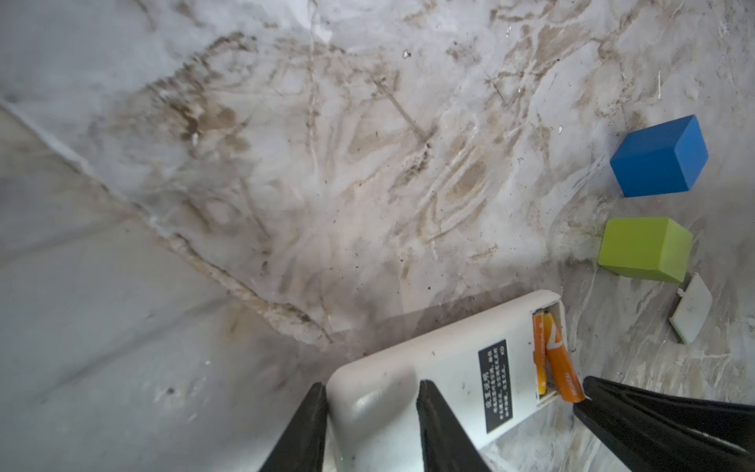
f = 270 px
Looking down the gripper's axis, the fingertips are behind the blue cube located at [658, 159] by 97 mm.
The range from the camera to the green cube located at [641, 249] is 155 mm.
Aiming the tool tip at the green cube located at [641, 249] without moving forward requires 160 mm to the right and 17 mm up.
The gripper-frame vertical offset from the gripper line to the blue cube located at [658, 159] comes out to 61 mm up.
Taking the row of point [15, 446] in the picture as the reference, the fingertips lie above it.
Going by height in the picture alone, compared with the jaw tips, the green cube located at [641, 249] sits higher.
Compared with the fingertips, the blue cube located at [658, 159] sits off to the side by 169 mm to the right.
